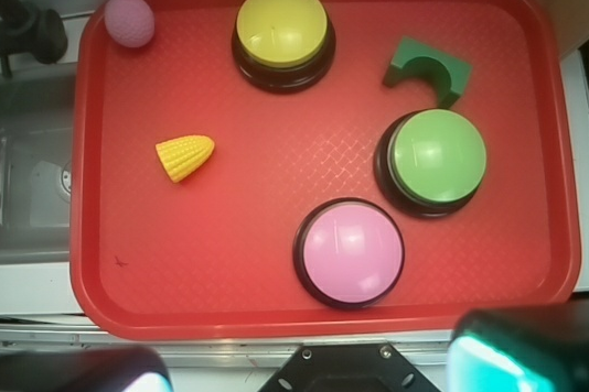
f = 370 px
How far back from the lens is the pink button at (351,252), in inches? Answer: The estimated depth of the pink button at (351,252) from the camera is 10.4 in.
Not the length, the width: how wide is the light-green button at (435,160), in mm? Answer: To grasp the light-green button at (435,160), the gripper must open about 74 mm.
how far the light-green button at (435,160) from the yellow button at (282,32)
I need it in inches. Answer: Measured in 3D, the distance from the light-green button at (435,160) to the yellow button at (282,32) is 6.1 in.
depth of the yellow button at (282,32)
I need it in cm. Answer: In this image, the depth of the yellow button at (282,32) is roughly 28.1 cm.
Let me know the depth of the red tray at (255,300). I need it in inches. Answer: The red tray at (255,300) lies at roughly 11.6 in from the camera.
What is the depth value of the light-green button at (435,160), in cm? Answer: The distance from the camera to the light-green button at (435,160) is 27.5 cm.
